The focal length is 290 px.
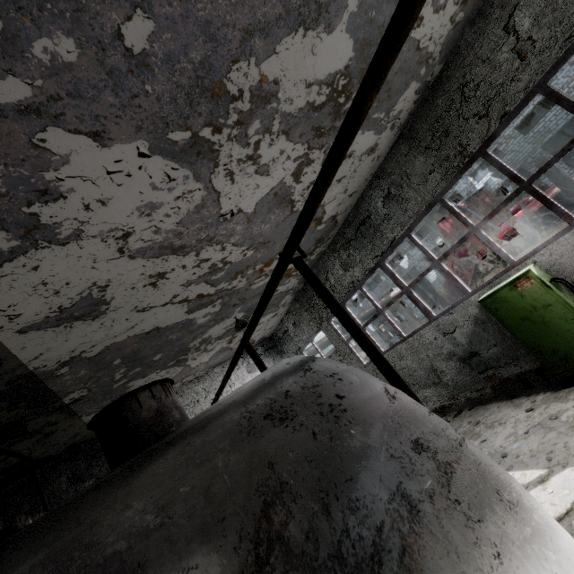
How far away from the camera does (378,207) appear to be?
870cm

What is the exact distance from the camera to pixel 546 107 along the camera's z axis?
30922mm

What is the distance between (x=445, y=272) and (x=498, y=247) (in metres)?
1.39

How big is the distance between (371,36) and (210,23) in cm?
283

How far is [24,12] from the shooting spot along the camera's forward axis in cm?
230

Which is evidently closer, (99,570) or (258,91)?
(99,570)

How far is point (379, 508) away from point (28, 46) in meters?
4.25

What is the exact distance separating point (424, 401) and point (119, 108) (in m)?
11.2

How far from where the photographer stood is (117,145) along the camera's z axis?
3.51 meters

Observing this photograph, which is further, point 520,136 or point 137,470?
point 520,136

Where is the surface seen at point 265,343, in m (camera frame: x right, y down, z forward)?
(-1.21, 3.27, 16.47)

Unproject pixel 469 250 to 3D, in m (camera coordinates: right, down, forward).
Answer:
(8.85, -1.76, 13.92)

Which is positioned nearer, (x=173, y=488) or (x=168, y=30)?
(x=173, y=488)

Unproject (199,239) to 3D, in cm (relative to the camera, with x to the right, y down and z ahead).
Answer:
(-179, -98, 587)

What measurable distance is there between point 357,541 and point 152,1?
4.38m

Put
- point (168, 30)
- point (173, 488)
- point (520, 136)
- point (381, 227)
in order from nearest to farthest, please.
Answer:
point (173, 488) < point (168, 30) < point (381, 227) < point (520, 136)

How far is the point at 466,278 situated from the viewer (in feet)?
50.3

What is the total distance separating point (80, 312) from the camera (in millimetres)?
5418

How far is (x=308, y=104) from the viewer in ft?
15.9

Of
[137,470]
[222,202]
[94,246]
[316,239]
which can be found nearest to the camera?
[137,470]

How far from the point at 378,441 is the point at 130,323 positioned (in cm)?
659

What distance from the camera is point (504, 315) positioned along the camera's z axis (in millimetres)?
6723

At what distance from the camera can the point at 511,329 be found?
6715 mm
